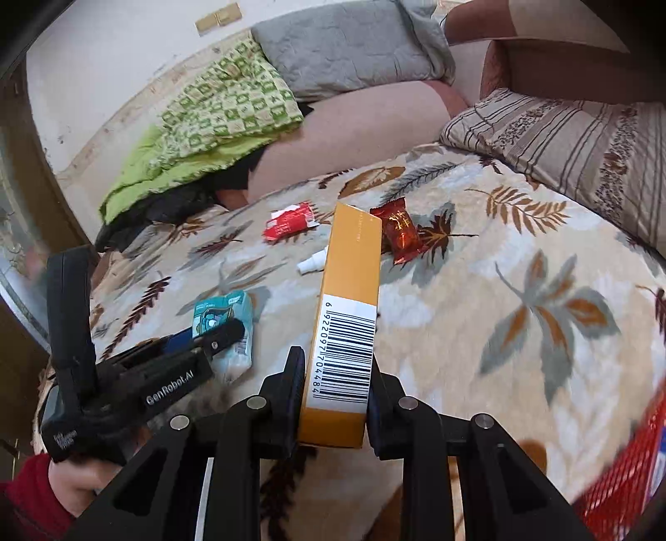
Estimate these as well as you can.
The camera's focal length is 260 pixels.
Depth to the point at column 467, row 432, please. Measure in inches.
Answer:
Estimated at 2.6 in.
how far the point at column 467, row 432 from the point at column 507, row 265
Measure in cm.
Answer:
roughly 21.8 cm
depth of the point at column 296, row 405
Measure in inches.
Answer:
Looks like 3.2 in.
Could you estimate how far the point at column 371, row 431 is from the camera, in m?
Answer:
The camera is 0.078 m from the point at column 371, row 431.
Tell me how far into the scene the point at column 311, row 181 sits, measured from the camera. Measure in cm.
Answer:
Maybe 58.3 cm.
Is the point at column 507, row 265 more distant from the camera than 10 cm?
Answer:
yes
